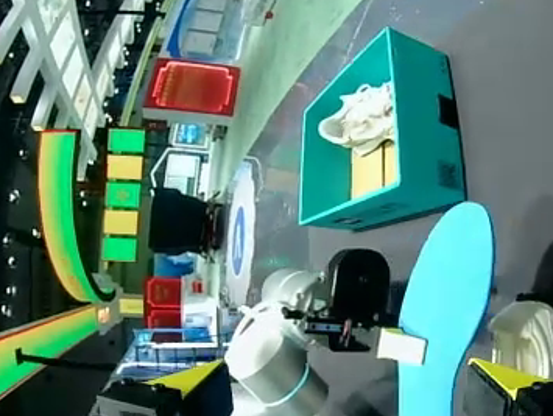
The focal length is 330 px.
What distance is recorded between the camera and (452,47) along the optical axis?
513 mm

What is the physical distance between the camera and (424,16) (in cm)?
174.8

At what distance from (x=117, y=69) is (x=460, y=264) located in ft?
31.626

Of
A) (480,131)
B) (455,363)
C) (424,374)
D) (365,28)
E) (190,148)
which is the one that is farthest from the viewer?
(190,148)

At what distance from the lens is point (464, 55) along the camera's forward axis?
480mm

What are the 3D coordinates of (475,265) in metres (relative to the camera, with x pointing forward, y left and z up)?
(0.203, -0.142, -0.039)

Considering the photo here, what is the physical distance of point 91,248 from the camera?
7262 millimetres

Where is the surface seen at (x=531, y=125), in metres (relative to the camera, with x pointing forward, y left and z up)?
(0.347, -0.341, 0.129)

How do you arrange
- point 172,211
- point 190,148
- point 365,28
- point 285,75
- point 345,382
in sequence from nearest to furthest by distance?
point 345,382 → point 365,28 → point 285,75 → point 172,211 → point 190,148

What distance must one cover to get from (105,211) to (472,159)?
826.3 cm

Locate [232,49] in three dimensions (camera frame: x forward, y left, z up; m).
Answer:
(7.526, 1.237, 3.923)

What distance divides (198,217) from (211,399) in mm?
7496

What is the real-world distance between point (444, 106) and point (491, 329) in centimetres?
37.6

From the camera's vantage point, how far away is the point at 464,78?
1.578ft

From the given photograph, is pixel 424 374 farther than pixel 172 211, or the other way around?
pixel 172 211

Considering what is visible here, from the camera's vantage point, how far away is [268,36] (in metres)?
5.761

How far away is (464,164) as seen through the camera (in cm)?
47.1

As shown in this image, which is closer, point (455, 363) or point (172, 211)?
point (455, 363)

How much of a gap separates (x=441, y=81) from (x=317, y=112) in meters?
0.349

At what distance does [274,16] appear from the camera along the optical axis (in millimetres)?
5649

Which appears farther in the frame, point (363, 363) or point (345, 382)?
point (345, 382)

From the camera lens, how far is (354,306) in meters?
0.327

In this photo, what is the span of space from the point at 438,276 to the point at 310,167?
22.96 inches
